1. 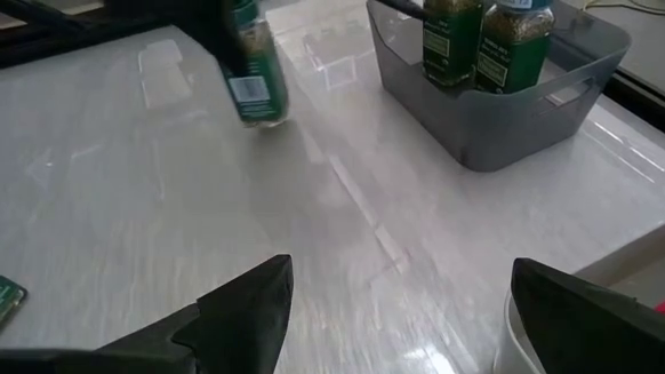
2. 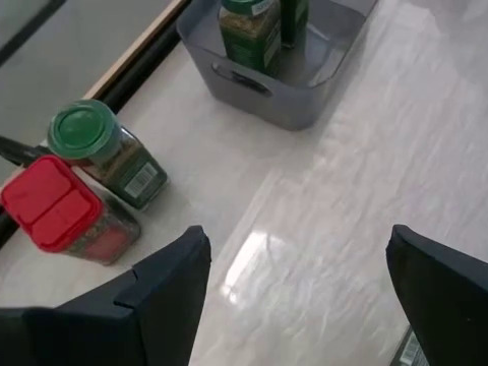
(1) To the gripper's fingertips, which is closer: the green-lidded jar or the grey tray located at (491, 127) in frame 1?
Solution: The grey tray.
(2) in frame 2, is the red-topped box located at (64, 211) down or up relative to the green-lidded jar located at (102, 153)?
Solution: Down.
